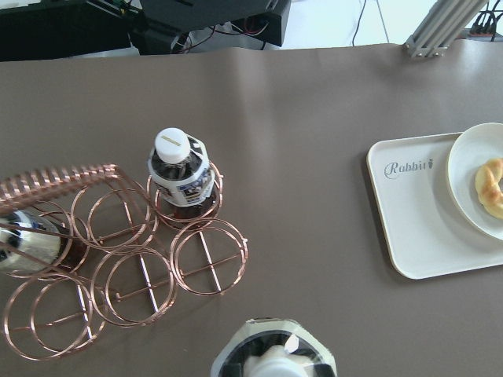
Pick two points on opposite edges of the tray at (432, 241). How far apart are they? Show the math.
True size ~ 22.2 cm
Edge pixels: (418, 137), (452, 272)
Size in pixels = sqrt((452 - 418)**2 + (272 - 137)**2) = 139 px
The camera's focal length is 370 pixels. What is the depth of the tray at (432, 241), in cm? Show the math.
Depth = focal length * true size / size in pixels = 370 * 22.2 / 139 = 59.1 cm
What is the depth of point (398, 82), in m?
0.644
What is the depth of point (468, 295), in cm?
54.1
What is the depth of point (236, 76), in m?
0.615
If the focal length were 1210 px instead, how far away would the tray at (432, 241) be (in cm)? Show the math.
Depth = focal length * true size / size in pixels = 1210 * 22.2 / 139 = 193.3 cm
